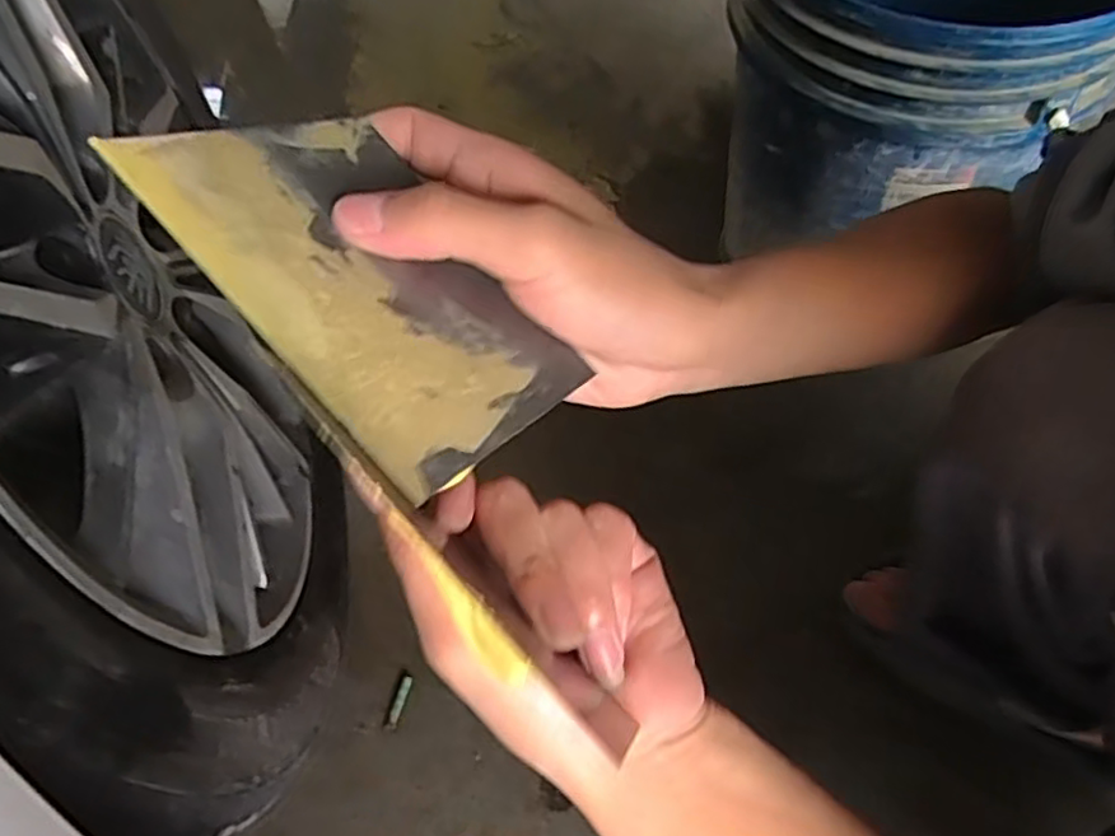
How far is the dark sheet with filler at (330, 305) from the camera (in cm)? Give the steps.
Opposite edges: (93, 140), (420, 508)
Actual size ≈ 14.6 cm
Size in the image = √((420 − 93)² + (508 − 140)²) = 492 px
Focal length ≈ 770 px
Distance = focal length × actual size / size in the image = 770 × 14.6 / 492 = 22.8 cm
